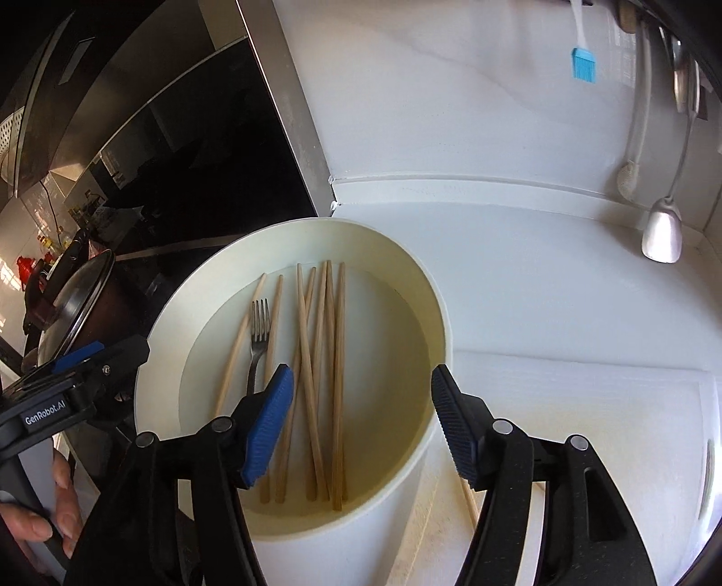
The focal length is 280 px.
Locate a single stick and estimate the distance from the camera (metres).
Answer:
(469, 498), 0.156 metres

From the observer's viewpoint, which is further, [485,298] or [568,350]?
[485,298]

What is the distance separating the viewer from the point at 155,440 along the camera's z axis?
6.0cm

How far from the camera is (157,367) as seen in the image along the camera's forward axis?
22.6 centimetres

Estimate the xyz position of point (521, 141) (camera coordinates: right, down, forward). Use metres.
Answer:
(0.208, -0.218, 0.270)

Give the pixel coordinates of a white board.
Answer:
(608, 428)

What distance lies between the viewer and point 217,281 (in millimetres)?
290

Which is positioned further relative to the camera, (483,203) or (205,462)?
(483,203)

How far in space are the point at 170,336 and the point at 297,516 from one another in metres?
0.225

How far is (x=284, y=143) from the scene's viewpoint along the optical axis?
0.910 feet

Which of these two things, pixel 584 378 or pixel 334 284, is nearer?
pixel 584 378

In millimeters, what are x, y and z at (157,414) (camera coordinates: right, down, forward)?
(-198, 103, 199)

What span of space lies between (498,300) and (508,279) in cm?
3.3

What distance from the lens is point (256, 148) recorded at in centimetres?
28.7

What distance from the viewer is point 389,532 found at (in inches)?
6.26

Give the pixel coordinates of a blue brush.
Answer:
[583, 63]

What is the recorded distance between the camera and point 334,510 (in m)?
0.157

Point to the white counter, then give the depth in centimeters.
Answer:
(519, 279), 26.7 centimeters

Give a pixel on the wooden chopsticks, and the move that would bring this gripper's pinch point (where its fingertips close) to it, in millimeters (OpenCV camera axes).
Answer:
[336,383], offset (-22, 25, 88)

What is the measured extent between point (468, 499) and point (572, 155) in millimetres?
417

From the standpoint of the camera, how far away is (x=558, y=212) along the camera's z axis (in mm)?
319

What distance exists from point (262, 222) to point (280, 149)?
0.451ft
